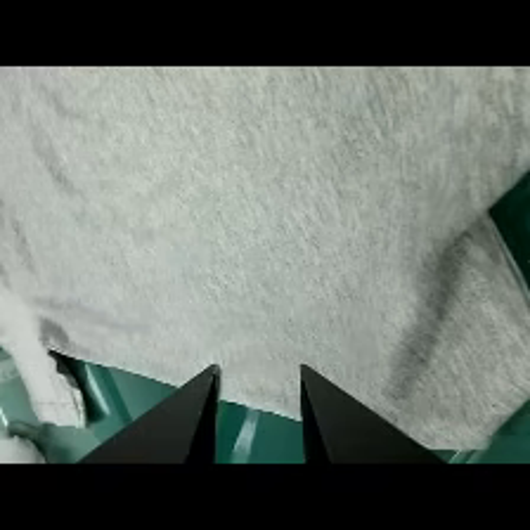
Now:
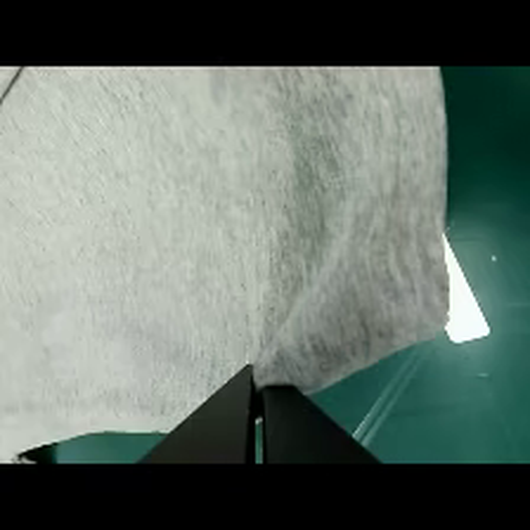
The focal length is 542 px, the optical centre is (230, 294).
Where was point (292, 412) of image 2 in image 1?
on the gripper
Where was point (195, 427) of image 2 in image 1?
on the gripper
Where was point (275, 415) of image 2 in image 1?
on the gripper
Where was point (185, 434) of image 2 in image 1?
on the gripper
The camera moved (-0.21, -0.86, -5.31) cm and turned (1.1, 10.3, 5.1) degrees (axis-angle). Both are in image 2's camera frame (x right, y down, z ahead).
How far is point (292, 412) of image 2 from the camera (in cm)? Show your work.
In image 1: it moves with the camera, so can't triangulate
Depth by eye ≈ 15.3 cm
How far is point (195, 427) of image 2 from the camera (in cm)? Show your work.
In image 1: it moves with the camera, so can't triangulate
Depth by eye ≈ 14.3 cm
